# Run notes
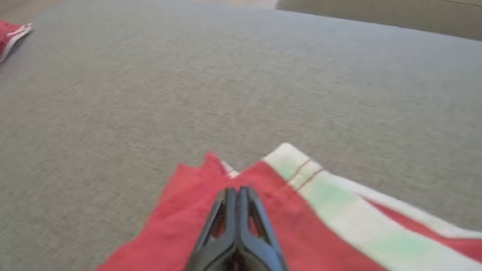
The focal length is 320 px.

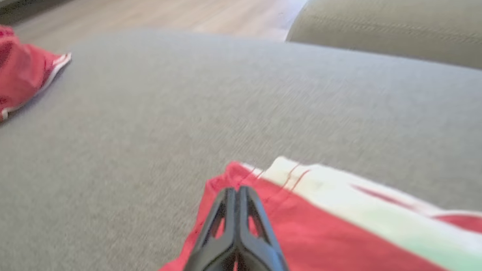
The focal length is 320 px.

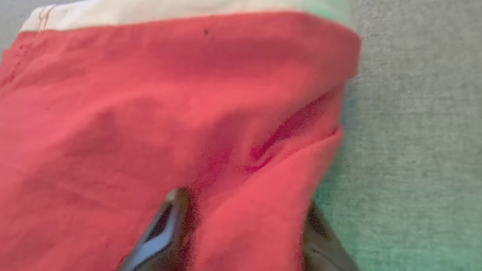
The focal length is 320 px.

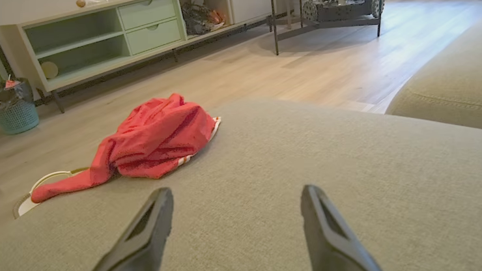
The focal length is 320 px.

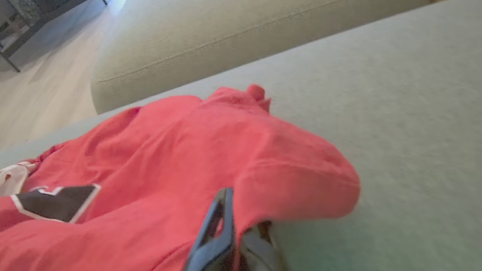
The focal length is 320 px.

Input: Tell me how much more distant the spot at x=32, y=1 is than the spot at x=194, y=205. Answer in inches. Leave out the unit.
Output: 84.5
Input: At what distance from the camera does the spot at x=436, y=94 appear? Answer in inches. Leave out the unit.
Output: 8.1
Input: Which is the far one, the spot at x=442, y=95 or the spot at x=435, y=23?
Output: spot at x=435, y=23
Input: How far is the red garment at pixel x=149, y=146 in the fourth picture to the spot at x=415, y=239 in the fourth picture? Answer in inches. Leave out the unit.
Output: 10.7
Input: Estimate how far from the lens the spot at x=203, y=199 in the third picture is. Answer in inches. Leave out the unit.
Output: 3.7
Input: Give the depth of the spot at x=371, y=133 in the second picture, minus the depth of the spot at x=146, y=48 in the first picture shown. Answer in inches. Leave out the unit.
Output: -2.3
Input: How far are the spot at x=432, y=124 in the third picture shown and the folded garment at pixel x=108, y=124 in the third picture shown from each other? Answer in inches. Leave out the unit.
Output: 4.0
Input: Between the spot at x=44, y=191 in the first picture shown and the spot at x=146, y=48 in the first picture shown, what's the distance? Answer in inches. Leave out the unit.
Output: 5.9
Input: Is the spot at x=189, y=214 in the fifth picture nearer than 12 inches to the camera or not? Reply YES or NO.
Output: YES
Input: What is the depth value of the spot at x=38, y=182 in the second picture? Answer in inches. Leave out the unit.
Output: 8.9
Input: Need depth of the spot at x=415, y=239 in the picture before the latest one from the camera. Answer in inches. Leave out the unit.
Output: 9.2
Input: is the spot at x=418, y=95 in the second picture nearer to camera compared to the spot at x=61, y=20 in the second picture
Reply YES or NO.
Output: YES
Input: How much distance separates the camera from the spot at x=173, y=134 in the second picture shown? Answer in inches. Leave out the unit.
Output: 9.7
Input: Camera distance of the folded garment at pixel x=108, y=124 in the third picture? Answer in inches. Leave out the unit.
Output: 4.0
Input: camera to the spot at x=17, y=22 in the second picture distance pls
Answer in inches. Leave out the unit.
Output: 70.3
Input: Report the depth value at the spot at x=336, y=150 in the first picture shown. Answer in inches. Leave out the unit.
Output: 6.8
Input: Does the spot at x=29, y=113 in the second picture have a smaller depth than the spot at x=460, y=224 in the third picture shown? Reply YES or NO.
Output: NO
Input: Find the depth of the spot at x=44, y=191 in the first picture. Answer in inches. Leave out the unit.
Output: 7.0
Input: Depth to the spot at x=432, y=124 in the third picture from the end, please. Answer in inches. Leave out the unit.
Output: 4.1
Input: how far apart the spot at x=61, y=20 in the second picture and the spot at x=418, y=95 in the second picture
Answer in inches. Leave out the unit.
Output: 74.6
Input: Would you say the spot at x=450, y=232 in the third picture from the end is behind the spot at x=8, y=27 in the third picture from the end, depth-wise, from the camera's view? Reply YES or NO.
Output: NO
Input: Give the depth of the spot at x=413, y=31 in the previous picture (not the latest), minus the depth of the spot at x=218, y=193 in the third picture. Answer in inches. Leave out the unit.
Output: 78.4
